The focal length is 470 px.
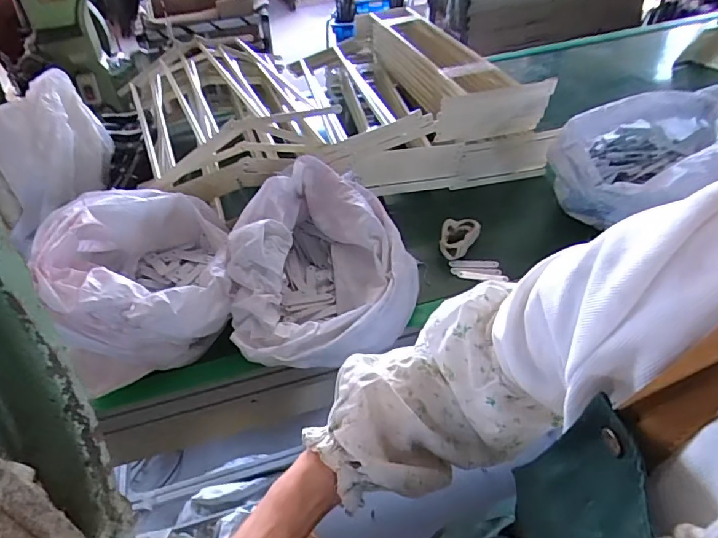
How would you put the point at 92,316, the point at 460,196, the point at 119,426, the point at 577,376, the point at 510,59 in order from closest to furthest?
the point at 577,376
the point at 92,316
the point at 119,426
the point at 460,196
the point at 510,59

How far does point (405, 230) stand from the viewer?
106.8 cm

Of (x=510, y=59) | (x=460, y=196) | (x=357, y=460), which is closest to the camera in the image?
(x=357, y=460)

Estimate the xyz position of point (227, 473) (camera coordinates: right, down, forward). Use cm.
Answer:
(-37.9, 59.1, 132.5)

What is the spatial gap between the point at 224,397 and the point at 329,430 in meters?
0.443

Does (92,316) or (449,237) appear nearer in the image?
(92,316)

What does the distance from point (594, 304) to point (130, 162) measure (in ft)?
3.620

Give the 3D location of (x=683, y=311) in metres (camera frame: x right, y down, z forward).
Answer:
(0.130, 0.017, 0.202)

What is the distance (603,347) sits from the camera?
0.746 ft

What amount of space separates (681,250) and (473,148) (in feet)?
2.867

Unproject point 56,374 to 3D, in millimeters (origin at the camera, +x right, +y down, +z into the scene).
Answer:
(-131, 46, 192)

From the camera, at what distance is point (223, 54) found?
141.2 cm

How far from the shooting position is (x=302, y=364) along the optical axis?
2.241ft

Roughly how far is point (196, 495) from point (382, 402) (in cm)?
111.3

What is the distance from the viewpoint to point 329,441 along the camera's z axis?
36.7 cm

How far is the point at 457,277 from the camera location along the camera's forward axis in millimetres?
905

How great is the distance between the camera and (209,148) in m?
0.925

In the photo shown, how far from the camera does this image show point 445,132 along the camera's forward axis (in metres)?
0.984

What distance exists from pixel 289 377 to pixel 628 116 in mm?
791

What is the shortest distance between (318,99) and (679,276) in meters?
1.425

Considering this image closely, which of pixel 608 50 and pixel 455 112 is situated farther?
pixel 608 50

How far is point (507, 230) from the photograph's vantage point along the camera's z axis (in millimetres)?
1080

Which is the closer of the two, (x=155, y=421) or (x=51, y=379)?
(x=51, y=379)
